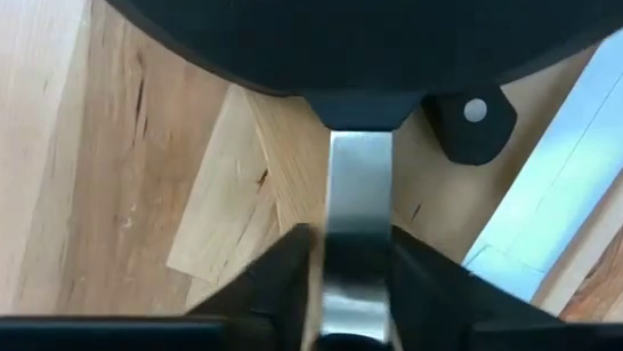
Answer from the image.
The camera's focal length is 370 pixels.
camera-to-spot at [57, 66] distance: 4.2 in
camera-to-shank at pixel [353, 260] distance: 3.5 in
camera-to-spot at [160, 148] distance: 4.5 in
